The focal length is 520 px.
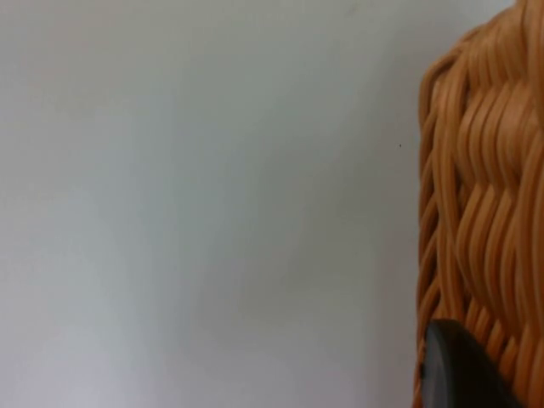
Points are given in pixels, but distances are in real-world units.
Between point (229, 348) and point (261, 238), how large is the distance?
5.7 centimetres

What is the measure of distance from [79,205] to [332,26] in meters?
0.16

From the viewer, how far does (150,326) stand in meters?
0.24

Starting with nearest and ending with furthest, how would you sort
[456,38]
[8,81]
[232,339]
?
[8,81] → [232,339] → [456,38]

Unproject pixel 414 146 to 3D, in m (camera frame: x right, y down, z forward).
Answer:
(0.081, -0.039, 0.304)

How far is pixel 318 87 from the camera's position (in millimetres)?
275

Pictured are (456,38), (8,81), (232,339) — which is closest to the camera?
(8,81)

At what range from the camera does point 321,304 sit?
0.932ft

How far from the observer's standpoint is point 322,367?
0.29 meters

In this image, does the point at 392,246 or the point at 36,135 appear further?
the point at 392,246

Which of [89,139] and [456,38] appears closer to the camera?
[89,139]

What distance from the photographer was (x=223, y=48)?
252mm

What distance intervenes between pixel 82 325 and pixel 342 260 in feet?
0.45

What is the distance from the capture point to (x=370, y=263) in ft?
0.97

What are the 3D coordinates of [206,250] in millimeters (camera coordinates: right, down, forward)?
(-33, 18, 254)

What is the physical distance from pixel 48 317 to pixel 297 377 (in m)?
0.13

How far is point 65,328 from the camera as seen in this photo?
22.9cm

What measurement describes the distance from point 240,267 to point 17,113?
12.1 cm

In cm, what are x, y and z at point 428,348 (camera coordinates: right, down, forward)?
(3.8, 3.3, 13.0)

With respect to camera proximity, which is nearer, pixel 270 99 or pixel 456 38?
pixel 270 99

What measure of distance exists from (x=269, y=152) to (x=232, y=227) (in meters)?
0.04

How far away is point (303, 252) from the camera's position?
0.910 ft

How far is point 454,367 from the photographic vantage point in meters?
0.12
